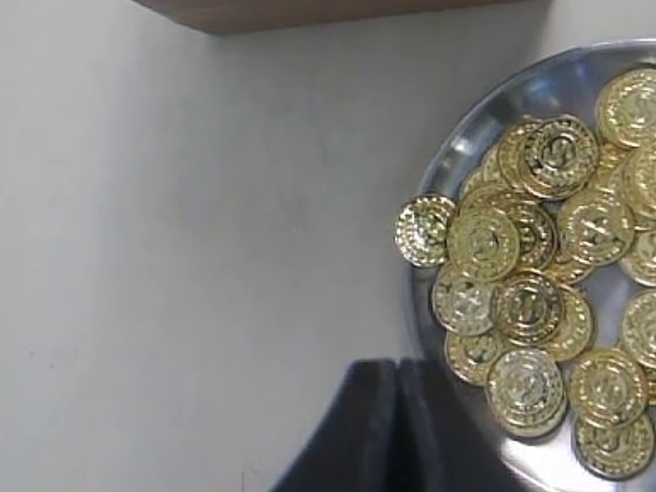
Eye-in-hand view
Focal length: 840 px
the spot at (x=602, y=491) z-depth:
0.356m
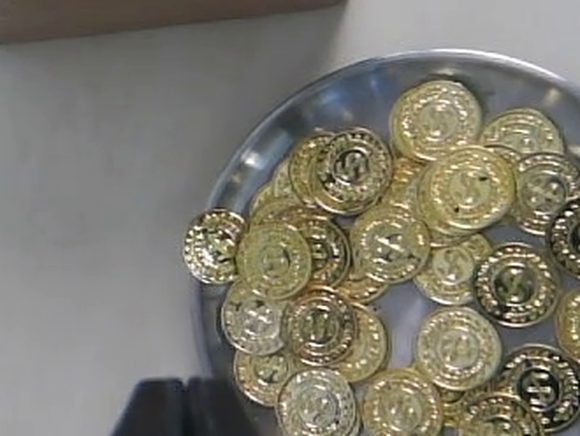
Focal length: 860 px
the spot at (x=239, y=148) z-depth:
0.392m
